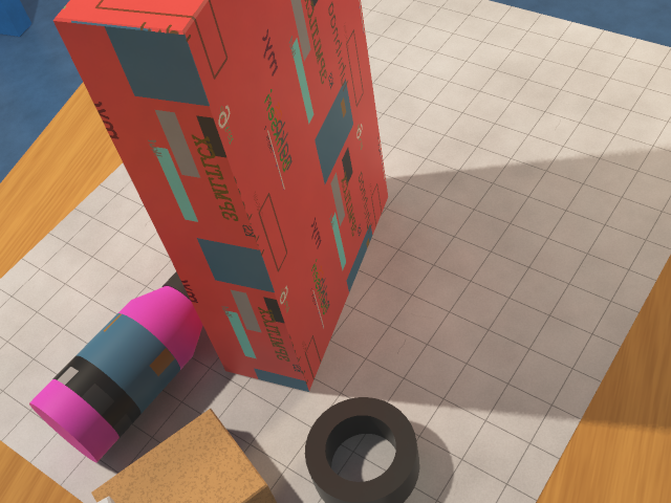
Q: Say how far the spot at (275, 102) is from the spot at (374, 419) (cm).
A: 15.5
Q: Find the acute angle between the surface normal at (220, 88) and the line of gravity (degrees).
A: 90
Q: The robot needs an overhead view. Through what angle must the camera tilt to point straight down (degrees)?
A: 39
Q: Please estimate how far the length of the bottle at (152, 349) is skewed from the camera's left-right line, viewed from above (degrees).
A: 54
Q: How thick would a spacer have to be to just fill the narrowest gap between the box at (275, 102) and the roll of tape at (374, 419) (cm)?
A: 2.3
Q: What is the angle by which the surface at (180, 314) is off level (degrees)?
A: 49
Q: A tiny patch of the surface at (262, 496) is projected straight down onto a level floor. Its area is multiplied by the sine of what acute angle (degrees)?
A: 1
